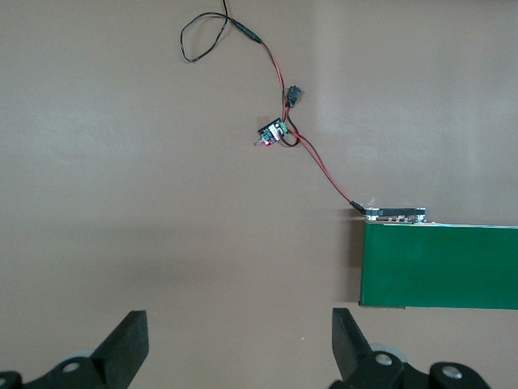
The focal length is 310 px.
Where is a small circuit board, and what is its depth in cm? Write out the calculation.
Position in the image: (276, 130)
Opposite edges: (256, 143), (284, 125)
Size in pixels = sqrt((284 - 256)**2 + (143 - 125)**2) = 33 px
True size ~ 6.3 cm
Depth = focal length * true size / size in pixels = 310 * 6.3 / 33 = 59.2 cm
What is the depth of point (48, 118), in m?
0.606
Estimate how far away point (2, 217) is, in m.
0.622
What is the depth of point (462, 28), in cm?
58.8
